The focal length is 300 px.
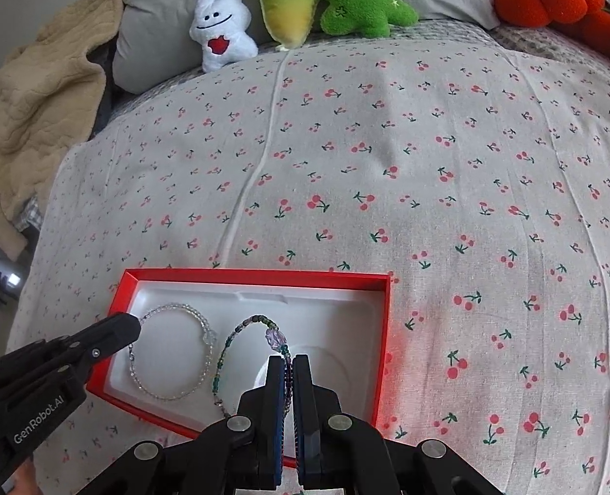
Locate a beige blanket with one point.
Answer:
[29, 115]

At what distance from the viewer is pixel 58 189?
0.500m

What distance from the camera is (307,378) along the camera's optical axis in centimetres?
9.2

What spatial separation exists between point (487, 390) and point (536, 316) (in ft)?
0.194

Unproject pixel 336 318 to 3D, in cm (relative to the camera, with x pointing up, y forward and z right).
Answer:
(-3.6, 15.0, 1.6)

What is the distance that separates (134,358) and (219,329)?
6.9cm

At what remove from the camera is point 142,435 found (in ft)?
0.548

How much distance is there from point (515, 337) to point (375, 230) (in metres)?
0.119

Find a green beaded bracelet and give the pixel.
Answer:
(229, 342)

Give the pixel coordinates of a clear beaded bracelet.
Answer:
(203,374)

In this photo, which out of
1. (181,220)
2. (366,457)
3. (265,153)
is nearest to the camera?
(366,457)

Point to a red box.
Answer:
(380,334)

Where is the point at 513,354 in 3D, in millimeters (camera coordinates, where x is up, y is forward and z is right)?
(-59, 141, 127)

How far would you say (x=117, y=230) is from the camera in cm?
31.2

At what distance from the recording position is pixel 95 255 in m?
0.312

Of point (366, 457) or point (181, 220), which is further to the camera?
point (181, 220)

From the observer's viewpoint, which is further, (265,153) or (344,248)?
(265,153)

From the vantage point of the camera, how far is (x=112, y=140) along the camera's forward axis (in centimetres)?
41.9

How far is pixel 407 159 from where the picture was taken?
0.237m

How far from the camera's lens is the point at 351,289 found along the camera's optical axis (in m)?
0.151

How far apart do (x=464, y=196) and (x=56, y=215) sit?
0.702 metres
